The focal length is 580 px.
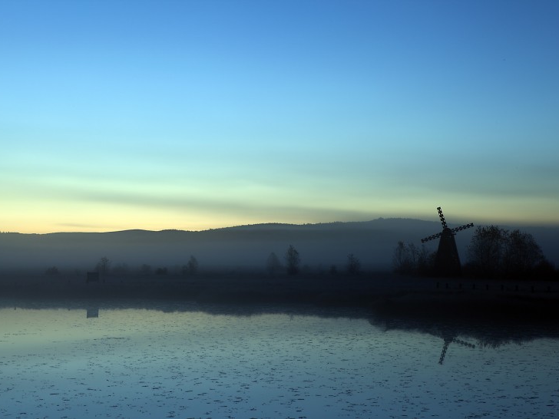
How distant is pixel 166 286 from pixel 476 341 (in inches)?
1947

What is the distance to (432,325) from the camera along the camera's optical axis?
42.4 m

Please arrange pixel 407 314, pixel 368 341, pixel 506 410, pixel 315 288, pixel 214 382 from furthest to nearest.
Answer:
pixel 315 288 → pixel 407 314 → pixel 368 341 → pixel 214 382 → pixel 506 410

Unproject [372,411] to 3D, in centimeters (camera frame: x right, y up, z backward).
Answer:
(314, -681, -1965)

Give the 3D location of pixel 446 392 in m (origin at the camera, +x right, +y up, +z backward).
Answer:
(6.39, -7.01, -22.34)

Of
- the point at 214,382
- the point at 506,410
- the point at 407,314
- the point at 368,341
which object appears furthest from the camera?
the point at 407,314

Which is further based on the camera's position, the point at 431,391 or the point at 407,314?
the point at 407,314

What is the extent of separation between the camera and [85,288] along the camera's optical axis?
253 ft

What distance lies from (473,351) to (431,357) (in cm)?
342

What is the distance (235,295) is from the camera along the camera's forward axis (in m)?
67.4

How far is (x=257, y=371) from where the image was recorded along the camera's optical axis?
25891 mm

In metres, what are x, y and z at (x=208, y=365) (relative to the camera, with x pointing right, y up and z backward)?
(-3.31, -7.29, -27.27)

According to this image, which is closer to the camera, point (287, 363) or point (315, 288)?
point (287, 363)

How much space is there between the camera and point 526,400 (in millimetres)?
21100

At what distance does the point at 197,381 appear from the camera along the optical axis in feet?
78.4

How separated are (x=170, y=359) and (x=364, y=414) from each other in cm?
1257

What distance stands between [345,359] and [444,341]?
915 cm

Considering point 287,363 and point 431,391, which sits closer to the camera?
point 431,391

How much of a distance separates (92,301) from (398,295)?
109ft

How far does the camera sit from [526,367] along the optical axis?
27.0 m

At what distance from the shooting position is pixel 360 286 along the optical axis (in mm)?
73346

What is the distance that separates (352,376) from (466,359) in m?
7.54

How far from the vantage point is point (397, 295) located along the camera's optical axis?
59.7m
